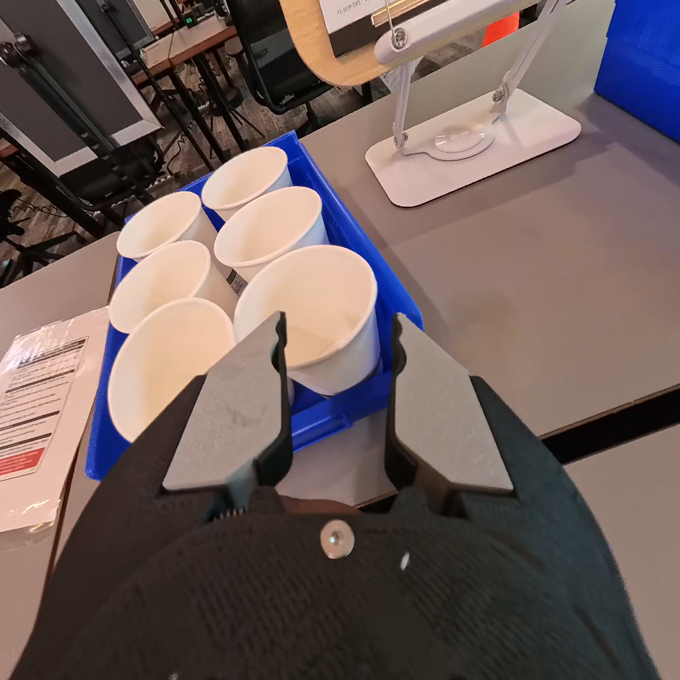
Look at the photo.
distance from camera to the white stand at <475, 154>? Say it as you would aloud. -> thirty-five centimetres
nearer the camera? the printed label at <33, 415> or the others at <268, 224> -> the others
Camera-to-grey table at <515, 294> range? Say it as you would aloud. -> twenty-five centimetres
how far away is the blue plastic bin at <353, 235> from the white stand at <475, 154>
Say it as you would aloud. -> twenty-six centimetres
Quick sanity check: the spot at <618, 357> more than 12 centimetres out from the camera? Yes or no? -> yes
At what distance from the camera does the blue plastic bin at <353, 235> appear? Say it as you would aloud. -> twenty-one centimetres
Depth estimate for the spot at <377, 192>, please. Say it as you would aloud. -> thirty-eight centimetres
